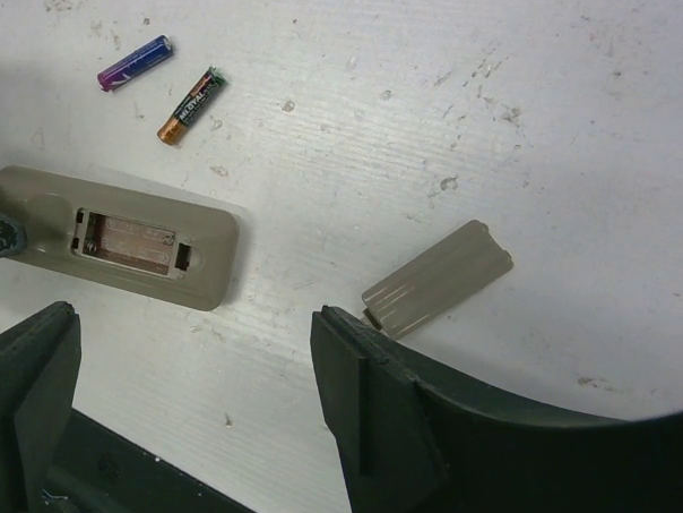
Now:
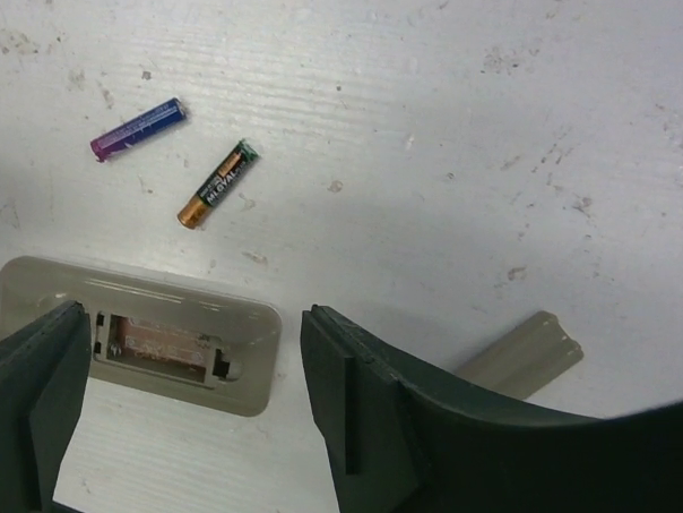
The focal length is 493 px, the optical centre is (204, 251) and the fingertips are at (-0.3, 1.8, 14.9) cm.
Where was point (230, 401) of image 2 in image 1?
[189, 292]
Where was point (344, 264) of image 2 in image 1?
[293, 176]
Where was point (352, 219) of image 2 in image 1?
[301, 135]
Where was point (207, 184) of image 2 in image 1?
[181, 104]
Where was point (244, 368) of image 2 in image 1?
[203, 261]
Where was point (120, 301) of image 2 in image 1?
[103, 204]
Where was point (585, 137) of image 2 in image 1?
[513, 51]
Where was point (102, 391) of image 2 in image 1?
[80, 289]
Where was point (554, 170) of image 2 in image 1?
[484, 83]
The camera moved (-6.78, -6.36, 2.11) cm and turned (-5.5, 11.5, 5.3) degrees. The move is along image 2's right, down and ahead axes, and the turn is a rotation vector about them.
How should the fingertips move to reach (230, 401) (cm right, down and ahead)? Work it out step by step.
Same point in image 1: (189, 292)
Lens distortion: small
Without the rotation = (189, 292) rotated by (5.5, -11.5, -5.3) degrees = (90, 251)
Disparity in y = 251 - 401 = -150 px
Pixels from centre = 251 - 251 = 0 px
Depth = (focal length * move down - pixels from centre * move ahead) / disparity = (493 * (-6.36) - 0 * 2.11) / (-150) = (-3135.48 - 0) / (-150) = -3135.48 / (-150) = 20.9 cm
Right of the camera = (x - centre x) * depth / focal length = (230 - 204) * 20.9 / 493 = 1.1 cm
Down from the camera = (y - centre y) * depth / focal length = (401 - 251) * 20.9 / 493 = 6.4 cm
Offset = (right, down, depth) - fingertips = (1.1, 6.4, 20.9) - (-0.3, 1.8, 14.9) = (1.4, 4.6, 6.0) cm
Between the fingers? no
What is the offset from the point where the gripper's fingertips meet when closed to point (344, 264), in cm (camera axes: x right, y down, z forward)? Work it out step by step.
Same point in image 1: (293, 176)
Lens distortion: small
Without the rotation = (293, 176) rotated by (5.5, -11.5, -5.3) degrees = (184, 125)
Disparity in x = 184 - 344 = -160 px
Pixels from centre = 184 - 204 = -20 px
Depth = (focal length * move right - pixels from centre * move ahead) / disparity = (493 * (-6.78) - (-20) * 2.11) / (-160) = (-3342.54 - (-42.2)) / (-160) = -3300.34 / (-160) = 20.6 cm
Right of the camera = (x - centre x) * depth / focal length = (344 - 204) * 20.6 / 493 = 5.8 cm
Down from the camera = (y - centre y) * depth / focal length = (264 - 251) * 20.6 / 493 = 0.5 cm
Offset = (right, down, depth) - fingertips = (5.8, 0.5, 20.6) - (-0.3, 1.8, 14.9) = (6.1, -1.3, 5.7) cm
Between the fingers? no
